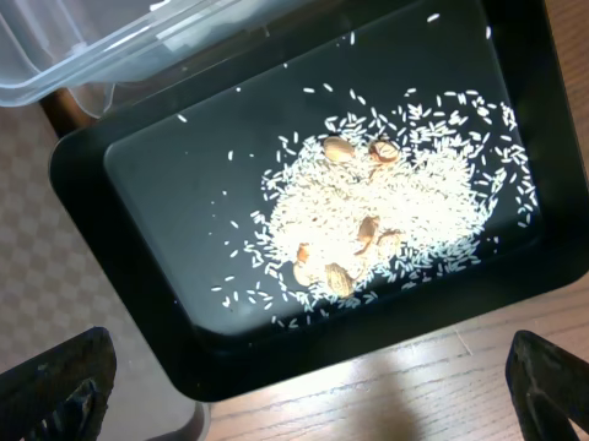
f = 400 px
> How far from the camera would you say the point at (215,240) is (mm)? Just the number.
269
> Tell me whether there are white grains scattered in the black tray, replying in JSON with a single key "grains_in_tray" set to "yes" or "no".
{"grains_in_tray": "yes"}
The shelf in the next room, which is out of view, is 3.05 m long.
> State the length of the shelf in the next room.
The shelf in the next room is 3.05 m long.
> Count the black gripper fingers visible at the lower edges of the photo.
There are two black gripper fingers visible.
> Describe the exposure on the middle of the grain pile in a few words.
Very bright and overexposed.
